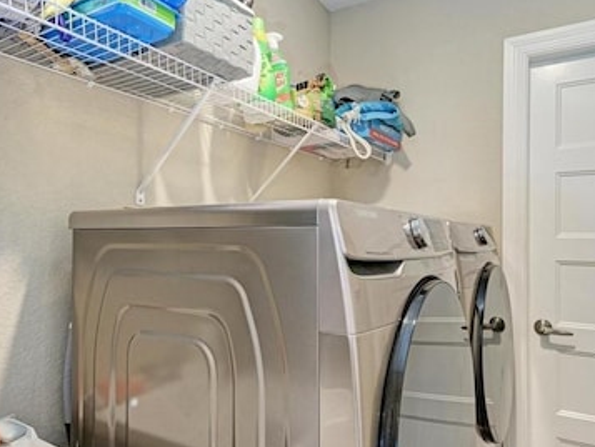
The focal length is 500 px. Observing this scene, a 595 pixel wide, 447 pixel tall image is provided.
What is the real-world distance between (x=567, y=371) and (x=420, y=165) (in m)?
1.17

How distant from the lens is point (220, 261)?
1003mm

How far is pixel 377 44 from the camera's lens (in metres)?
2.76

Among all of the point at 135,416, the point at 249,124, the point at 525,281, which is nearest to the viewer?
the point at 135,416

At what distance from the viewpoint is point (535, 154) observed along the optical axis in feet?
7.77

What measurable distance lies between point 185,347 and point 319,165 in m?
1.83

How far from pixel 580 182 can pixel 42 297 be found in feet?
7.21

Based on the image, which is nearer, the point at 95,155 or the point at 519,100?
the point at 95,155

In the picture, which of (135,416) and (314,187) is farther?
(314,187)

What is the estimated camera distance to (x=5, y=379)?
4.05 feet

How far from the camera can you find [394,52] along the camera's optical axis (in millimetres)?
2705

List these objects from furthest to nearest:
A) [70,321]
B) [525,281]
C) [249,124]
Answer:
[525,281] > [249,124] > [70,321]

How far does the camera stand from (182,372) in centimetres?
107

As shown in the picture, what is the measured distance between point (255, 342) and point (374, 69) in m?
2.15

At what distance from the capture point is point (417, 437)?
1.04 metres

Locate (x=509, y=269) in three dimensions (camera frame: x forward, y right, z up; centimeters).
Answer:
(234, 98, -21)

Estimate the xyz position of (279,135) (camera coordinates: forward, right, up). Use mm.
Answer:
(2118, -78, 366)

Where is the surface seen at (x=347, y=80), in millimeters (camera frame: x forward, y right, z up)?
(2849, 279, 798)

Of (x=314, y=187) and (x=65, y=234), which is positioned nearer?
(x=65, y=234)

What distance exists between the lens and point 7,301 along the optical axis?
1244 mm

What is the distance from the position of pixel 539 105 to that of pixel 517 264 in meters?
0.75

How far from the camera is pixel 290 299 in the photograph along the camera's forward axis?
915 mm

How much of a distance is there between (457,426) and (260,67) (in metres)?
1.25
